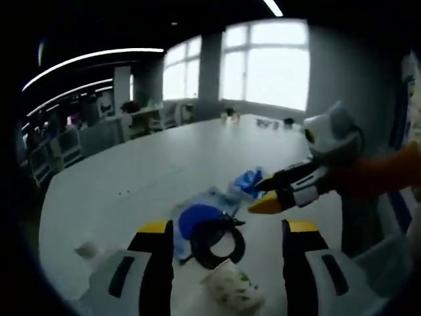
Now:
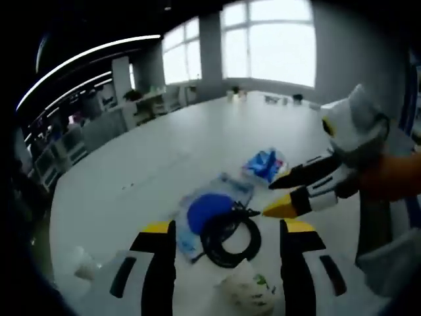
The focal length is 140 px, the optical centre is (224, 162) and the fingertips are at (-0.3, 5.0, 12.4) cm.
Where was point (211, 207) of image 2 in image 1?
[200, 216]
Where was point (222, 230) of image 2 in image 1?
[209, 236]
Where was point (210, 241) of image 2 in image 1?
[198, 245]
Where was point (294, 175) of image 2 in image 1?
[277, 179]
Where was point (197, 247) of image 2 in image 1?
[186, 250]
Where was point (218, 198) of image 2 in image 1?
[206, 209]
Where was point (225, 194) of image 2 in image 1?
[214, 206]
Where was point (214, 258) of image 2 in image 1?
[202, 260]
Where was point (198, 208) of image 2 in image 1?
[188, 216]
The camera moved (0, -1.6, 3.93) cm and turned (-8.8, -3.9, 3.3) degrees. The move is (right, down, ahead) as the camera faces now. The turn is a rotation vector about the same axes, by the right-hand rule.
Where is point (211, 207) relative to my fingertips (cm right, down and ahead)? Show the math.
Same point in image 1: (200, 216)
Lens distortion: too large to triangulate
Estimated depth: about 28.6 cm
Right of the camera: about -2.7 cm
Down from the camera: about 9.6 cm
From the fingertips = (right, down, depth) - fingertips = (-2.7, 9.6, 28.6) - (-0.3, 5.0, 12.4) = (-2.4, 4.6, 16.2) cm
Would closing now pinch that exact spot? no
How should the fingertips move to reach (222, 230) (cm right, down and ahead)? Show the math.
Same point in image 1: (209, 236)
Lens distortion: too large to triangulate
Estimated depth: about 24.0 cm
Right of the camera: about -0.4 cm
Down from the camera: about 12.8 cm
From the fingertips = (right, down, depth) - fingertips = (-0.4, 12.8, 24.0) - (-0.3, 5.0, 12.4) = (-0.1, 7.8, 11.6) cm
Would closing now pinch that exact spot? no
